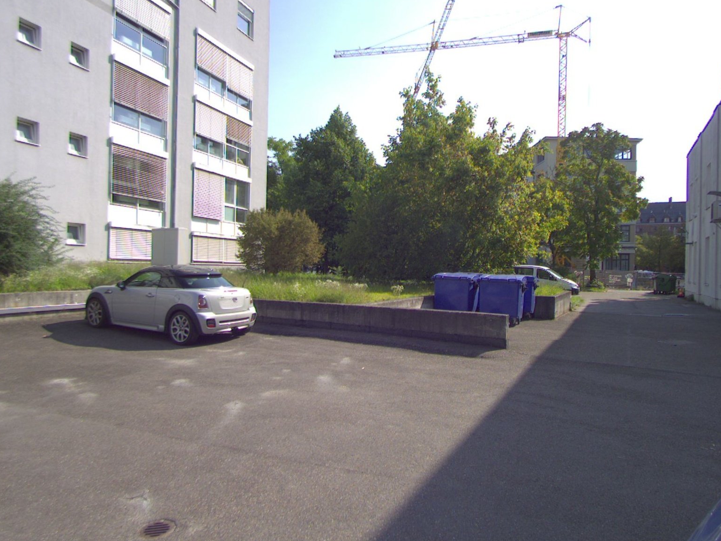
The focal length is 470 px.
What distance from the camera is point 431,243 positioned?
18147mm

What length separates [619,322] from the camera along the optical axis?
13.8 m

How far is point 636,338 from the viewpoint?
10.6 metres

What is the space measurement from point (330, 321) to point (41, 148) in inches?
486

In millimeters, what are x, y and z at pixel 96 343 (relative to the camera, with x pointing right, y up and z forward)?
(-4607, -1233, 8213)

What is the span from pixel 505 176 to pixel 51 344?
56.2ft

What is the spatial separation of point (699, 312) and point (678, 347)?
10.9 m

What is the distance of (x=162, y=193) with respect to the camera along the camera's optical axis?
20.2 m

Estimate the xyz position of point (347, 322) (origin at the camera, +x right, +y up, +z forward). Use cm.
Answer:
(-27, -104, 966)

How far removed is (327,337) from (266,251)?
1192 cm

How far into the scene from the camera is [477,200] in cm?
1786

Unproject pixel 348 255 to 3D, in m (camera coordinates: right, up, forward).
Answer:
(-0.50, 0.61, 19.59)

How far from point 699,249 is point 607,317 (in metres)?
16.1

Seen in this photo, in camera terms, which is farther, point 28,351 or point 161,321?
point 161,321

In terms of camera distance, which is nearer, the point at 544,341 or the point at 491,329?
the point at 491,329

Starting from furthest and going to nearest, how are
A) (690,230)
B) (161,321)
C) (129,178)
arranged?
1. (690,230)
2. (129,178)
3. (161,321)

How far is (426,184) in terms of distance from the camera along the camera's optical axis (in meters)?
21.3

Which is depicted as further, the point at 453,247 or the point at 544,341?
the point at 453,247

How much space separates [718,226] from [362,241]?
16033mm

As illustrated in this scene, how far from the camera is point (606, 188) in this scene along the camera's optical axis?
4006 centimetres

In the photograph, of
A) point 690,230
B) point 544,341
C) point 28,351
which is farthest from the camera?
point 690,230

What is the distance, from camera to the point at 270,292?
11.4 meters

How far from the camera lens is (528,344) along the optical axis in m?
8.99
